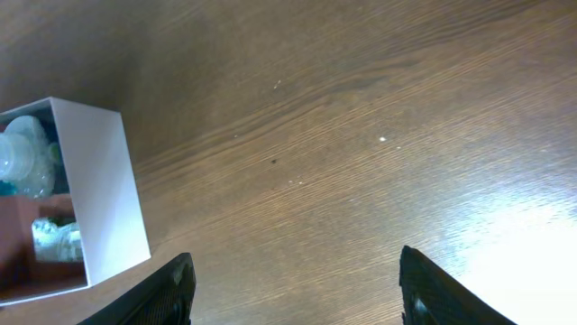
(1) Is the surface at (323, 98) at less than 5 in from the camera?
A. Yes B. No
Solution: B. No
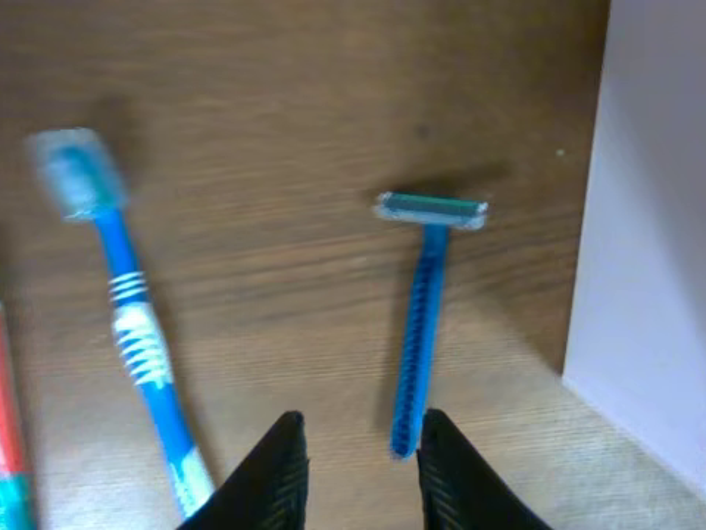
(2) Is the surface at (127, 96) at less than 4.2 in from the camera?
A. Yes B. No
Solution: B. No
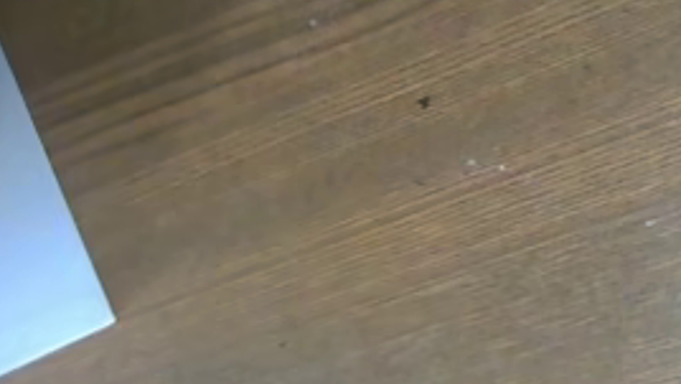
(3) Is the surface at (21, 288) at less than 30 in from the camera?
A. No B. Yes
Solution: B. Yes
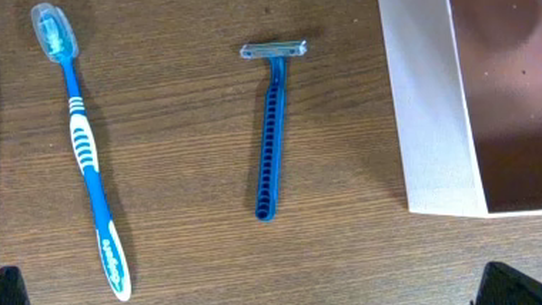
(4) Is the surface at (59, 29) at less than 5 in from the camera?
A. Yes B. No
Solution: B. No
